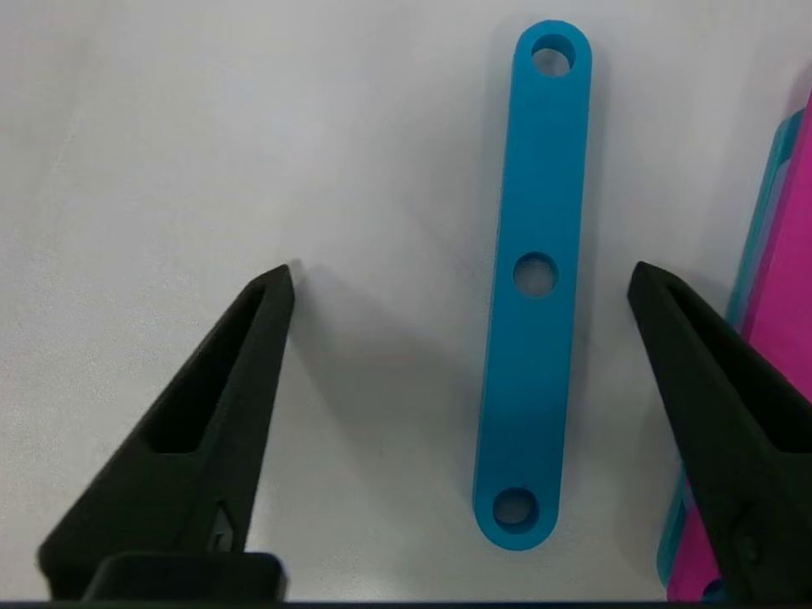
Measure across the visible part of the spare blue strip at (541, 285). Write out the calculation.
Actual size ≈ 1.8 cm
Endpoints: (493, 281), (575, 289)
Size in the image = √((575 - 493)² + (289 - 281)²) = 82 px
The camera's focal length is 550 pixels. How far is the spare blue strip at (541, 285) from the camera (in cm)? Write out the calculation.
Depth = focal length × actual size / size in the image = 550 × 1.8 / 82 = 12.1 cm
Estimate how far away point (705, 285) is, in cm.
12.7
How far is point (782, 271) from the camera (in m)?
0.114
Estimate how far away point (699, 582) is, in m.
0.109
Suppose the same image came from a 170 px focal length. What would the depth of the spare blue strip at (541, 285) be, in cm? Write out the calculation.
Depth = focal length × actual size / size in the image = 170 × 1.8 / 82 = 3.7 cm
